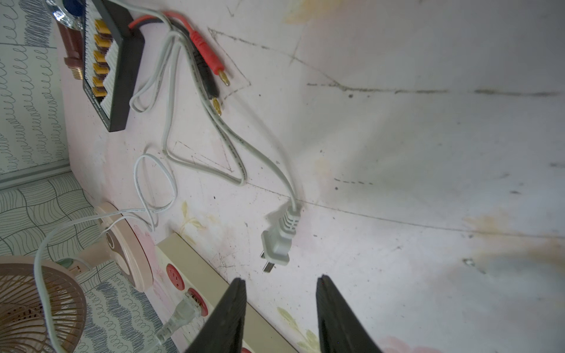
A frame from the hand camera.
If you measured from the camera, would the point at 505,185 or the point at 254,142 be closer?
point at 505,185

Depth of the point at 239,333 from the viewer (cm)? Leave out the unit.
8.3

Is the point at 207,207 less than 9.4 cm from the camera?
no

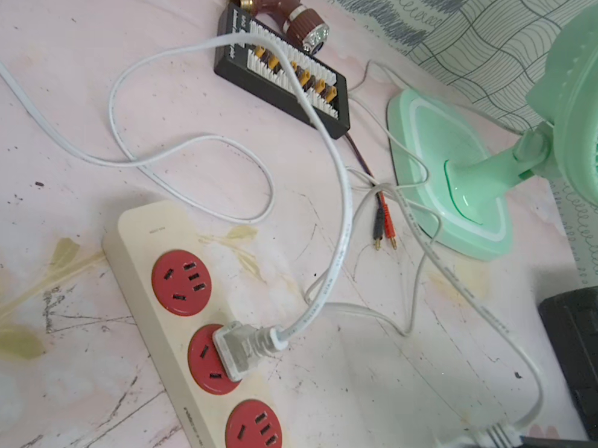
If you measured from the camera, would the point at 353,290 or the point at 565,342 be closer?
point at 353,290

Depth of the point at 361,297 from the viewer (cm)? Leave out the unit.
36.5

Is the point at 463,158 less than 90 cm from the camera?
yes

